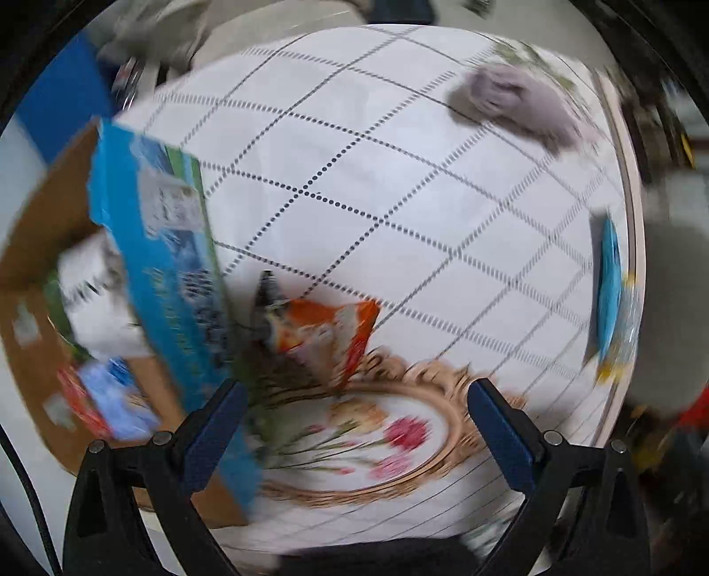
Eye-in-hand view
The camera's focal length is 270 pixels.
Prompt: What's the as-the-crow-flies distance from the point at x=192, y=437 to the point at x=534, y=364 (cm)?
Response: approx 26.7 centimeters

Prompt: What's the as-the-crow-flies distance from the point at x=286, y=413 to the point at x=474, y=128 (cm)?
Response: approx 27.6 centimeters

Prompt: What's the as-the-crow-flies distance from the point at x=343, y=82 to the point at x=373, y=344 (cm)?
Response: approx 19.9 centimeters

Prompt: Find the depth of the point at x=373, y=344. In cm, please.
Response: I'd say 20.0 centimeters.

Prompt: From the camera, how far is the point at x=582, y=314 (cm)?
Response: Somewhere near 20.4 centimeters.

